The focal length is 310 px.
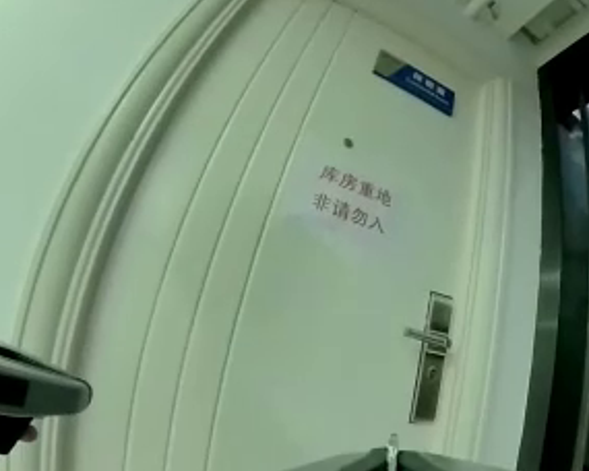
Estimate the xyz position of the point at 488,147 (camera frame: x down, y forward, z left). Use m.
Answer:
(-0.314, 0.887, -0.601)

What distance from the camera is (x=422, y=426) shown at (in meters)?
0.612

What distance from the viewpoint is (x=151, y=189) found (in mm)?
688

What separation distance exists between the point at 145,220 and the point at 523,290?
3.250 feet

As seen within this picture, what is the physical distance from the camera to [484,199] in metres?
0.811

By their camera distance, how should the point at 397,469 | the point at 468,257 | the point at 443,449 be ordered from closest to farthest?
the point at 397,469 < the point at 443,449 < the point at 468,257

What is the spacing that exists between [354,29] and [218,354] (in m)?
1.025

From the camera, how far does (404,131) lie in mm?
873

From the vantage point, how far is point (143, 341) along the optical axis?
588mm

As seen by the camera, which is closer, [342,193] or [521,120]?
[342,193]

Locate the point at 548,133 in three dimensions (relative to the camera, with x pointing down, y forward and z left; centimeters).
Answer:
(-46.1, 96.3, -94.3)

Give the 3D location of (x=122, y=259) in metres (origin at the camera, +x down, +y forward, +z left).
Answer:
(0.036, 0.631, 0.344)

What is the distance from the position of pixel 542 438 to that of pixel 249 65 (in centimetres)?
128.9

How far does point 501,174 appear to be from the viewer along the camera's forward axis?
2.784ft

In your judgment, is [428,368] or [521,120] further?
[521,120]

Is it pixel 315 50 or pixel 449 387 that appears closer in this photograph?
pixel 449 387

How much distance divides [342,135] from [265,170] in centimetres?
22.8

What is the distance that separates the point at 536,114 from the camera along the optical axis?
40.87 inches

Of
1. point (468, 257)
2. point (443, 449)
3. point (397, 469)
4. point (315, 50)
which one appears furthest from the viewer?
point (315, 50)

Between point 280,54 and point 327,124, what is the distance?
0.845 feet

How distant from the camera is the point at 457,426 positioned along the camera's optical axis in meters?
0.589

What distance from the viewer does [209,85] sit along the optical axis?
31.26 inches
